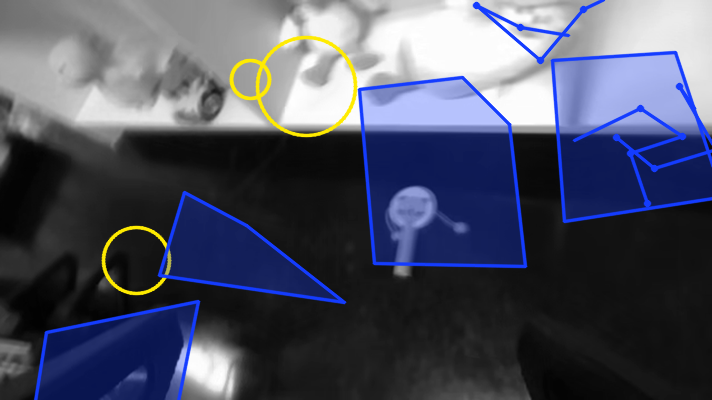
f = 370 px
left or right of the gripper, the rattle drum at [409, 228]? Right for the rattle drum at [409, 228].
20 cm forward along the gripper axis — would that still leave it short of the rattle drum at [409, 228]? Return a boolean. true
